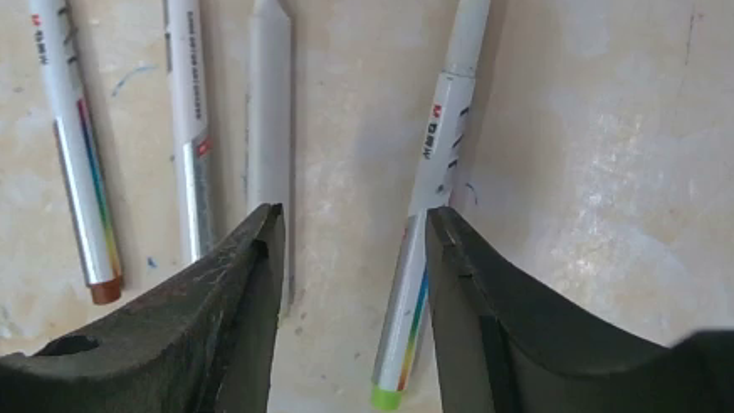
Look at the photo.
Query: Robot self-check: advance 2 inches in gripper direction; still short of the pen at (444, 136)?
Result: No.
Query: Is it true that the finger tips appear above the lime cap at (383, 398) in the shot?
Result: Yes.
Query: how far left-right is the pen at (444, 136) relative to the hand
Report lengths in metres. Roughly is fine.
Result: Right by 0.02 metres.
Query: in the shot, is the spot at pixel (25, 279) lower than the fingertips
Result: Yes.
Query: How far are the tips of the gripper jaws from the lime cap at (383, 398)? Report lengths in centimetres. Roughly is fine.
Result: 8 centimetres.
